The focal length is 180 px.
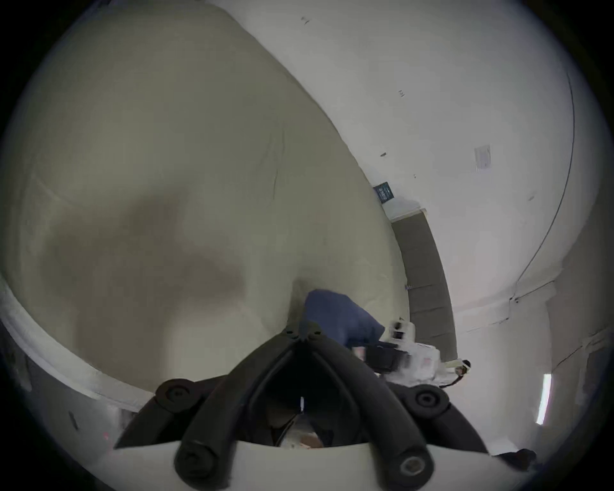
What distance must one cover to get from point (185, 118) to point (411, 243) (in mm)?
1398

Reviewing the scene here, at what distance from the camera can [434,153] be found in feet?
3.121

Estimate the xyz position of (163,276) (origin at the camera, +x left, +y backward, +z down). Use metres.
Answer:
(0.118, -0.118, 0.025)

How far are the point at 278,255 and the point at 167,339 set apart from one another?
16.6 cm

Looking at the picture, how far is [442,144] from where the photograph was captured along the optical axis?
2.892 ft

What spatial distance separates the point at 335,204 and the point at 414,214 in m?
1.195

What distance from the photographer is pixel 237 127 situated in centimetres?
23.2

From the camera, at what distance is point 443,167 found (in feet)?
3.320

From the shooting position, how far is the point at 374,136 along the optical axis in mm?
950

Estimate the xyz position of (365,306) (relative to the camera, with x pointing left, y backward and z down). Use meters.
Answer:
(-0.155, -0.449, 0.159)

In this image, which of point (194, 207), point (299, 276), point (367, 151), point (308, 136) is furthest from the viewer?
point (367, 151)

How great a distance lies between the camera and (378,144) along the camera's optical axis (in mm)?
989

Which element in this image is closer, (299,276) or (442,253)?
(299,276)

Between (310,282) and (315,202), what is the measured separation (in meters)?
0.171

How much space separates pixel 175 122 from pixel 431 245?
1427 millimetres

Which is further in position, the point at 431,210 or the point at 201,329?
the point at 431,210

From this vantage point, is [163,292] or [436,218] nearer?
[163,292]

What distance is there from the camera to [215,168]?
0.186 meters

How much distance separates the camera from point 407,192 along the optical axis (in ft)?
4.120

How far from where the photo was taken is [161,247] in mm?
121

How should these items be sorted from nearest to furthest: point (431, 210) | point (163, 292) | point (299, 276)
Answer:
point (163, 292), point (299, 276), point (431, 210)

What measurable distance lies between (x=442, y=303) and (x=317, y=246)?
39.87 inches

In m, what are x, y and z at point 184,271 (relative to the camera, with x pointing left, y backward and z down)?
(0.108, -0.134, 0.023)
